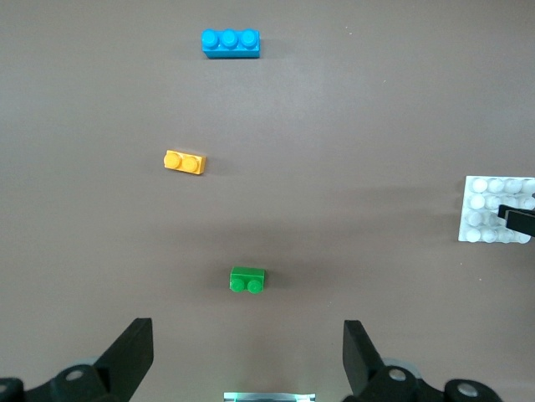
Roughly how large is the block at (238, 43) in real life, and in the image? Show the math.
Real size ~ 9.6 cm
Endpoints: (201, 43), (260, 43)
Size in pixels = 260 - 201 = 59 px
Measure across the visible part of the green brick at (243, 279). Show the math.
Real size ~ 6.3 cm
Endpoints: (229, 278), (264, 281)
Size in pixels = sqrt((264 - 229)**2 + (281 - 278)**2) = 35 px
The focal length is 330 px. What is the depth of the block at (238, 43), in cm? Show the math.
Depth = focal length * real size / size in pixels = 330 * 9.6 / 59 = 53.7 cm
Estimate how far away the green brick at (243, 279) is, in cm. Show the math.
Depth = focal length * real size / size in pixels = 330 * 6.3 / 35 = 59.4 cm
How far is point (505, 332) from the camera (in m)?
0.661
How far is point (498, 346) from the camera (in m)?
0.666
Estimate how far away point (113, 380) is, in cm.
11.7
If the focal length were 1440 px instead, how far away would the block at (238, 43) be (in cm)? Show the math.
Depth = focal length * real size / size in pixels = 1440 * 9.6 / 59 = 234.3 cm
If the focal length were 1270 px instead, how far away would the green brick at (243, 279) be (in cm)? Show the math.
Depth = focal length * real size / size in pixels = 1270 * 6.3 / 35 = 228.6 cm
